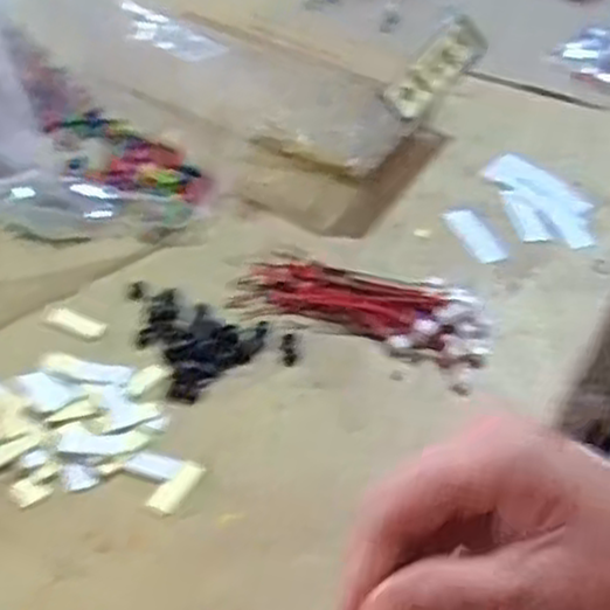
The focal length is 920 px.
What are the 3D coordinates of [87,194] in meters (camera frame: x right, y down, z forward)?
(-0.116, -0.059, 0.496)

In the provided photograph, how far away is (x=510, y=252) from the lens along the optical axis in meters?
0.534

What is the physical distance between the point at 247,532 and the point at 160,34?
29.3cm

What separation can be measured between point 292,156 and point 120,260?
0.455 ft

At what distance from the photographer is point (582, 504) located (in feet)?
0.898

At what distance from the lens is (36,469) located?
1.338ft

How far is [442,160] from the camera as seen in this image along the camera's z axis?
59.8 centimetres

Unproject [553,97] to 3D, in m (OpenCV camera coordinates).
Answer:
(0.180, -0.151, 0.662)

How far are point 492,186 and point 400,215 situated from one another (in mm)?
74

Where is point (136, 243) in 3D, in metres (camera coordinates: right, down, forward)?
(-0.093, -0.034, 0.511)

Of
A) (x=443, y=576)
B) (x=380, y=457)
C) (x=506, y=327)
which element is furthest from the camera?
(x=506, y=327)

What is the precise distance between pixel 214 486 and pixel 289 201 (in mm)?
209

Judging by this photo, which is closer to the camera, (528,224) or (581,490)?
(581,490)

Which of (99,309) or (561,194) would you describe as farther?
(561,194)

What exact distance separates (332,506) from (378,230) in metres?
0.187

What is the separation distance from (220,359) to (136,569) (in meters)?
0.115

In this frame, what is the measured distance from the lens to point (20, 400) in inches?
16.98

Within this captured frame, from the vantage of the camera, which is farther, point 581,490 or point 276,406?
point 276,406

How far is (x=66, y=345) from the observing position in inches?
18.18

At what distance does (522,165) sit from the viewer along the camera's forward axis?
0.590m

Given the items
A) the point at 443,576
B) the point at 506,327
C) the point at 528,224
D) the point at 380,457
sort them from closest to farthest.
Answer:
the point at 443,576 < the point at 380,457 < the point at 506,327 < the point at 528,224

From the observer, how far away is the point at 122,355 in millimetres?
461

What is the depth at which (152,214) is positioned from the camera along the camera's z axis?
517mm
